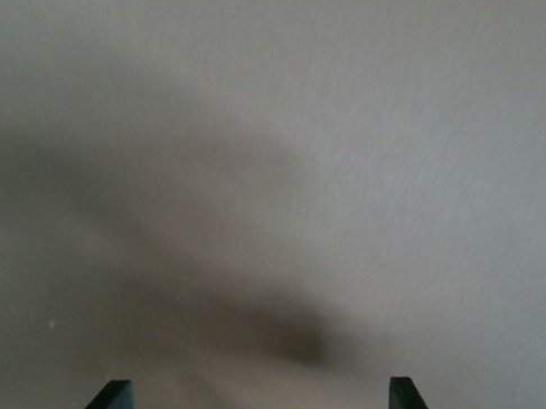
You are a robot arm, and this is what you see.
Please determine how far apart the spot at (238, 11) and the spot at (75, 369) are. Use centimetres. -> 15.5cm
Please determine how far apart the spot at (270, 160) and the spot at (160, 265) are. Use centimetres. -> 6.0cm
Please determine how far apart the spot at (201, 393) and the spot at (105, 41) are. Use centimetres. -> 14.3cm
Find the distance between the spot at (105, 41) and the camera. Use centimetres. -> 16.0cm
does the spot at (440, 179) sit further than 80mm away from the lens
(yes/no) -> yes
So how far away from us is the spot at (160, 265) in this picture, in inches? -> 6.8in
